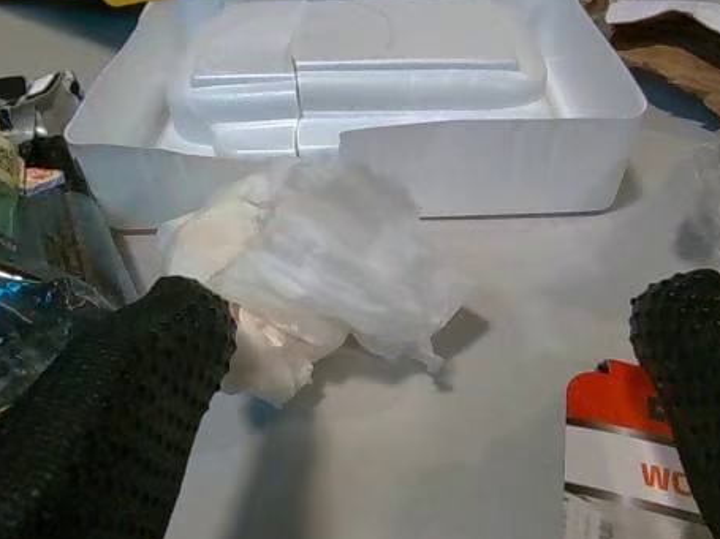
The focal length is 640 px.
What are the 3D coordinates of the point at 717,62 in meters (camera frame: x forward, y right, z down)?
(0.217, 0.125, -0.072)

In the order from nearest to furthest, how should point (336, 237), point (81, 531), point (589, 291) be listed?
point (81, 531) < point (336, 237) < point (589, 291)

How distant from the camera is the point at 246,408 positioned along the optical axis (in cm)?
14.1

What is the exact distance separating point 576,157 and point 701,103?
81mm

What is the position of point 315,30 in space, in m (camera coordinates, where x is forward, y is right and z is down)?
(0.205, -0.014, -0.076)

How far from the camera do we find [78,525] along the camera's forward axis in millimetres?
63

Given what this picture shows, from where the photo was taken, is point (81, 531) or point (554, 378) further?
point (554, 378)

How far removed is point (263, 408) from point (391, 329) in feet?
0.13

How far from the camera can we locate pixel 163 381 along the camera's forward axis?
0.08 metres

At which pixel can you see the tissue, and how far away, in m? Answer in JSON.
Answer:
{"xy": [318, 250], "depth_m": 0.118}

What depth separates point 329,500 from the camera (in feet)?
0.41

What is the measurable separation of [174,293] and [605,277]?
0.360ft

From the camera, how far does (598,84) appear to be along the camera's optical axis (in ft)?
0.59

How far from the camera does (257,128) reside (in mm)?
188

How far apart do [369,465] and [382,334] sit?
1.12 inches

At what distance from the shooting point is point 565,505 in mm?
118

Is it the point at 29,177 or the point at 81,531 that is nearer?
the point at 81,531

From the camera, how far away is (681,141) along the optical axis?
0.20 m
